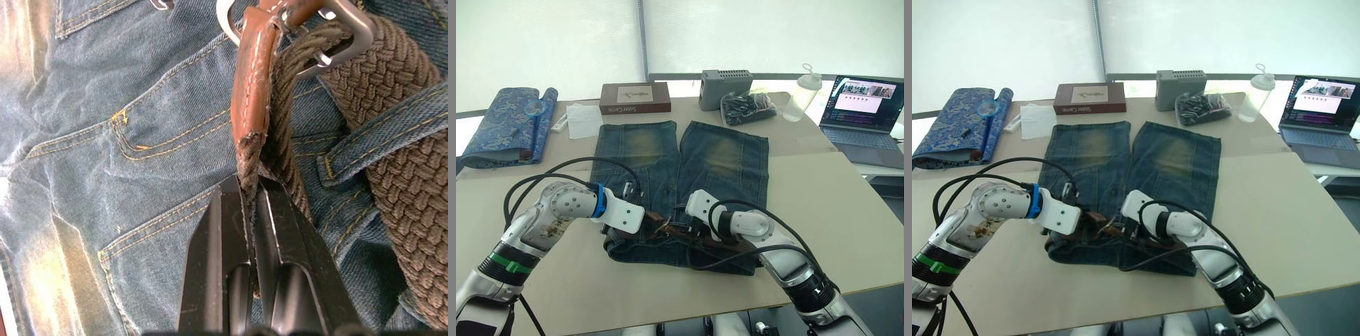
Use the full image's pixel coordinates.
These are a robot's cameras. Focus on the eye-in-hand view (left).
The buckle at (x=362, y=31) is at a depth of 73 mm.
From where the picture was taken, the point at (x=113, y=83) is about 182 mm away.
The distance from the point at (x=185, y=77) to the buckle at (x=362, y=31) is 96 mm.
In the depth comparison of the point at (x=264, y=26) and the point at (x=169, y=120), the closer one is the point at (x=264, y=26).
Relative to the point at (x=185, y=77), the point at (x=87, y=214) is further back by 62 mm.
